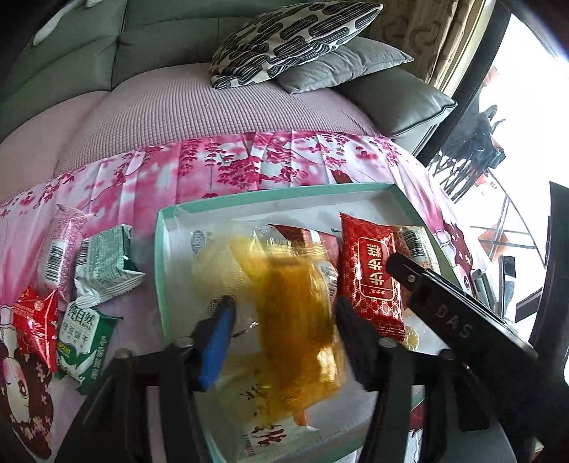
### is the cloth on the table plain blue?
no, it's pink and white with a floral pattern

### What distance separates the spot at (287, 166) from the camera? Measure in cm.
Somewhere near 27.4 cm.

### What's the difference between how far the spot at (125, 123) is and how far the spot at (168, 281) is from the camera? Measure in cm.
The spot at (125, 123) is 10.7 cm farther back.

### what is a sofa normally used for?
it's used for sitting or lounging on.

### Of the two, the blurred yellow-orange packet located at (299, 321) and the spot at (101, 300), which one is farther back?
The spot at (101, 300) is further away.

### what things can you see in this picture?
snack packets, a tray, a sofa, cushions, a patterned cloth, a curtain and a black gripper

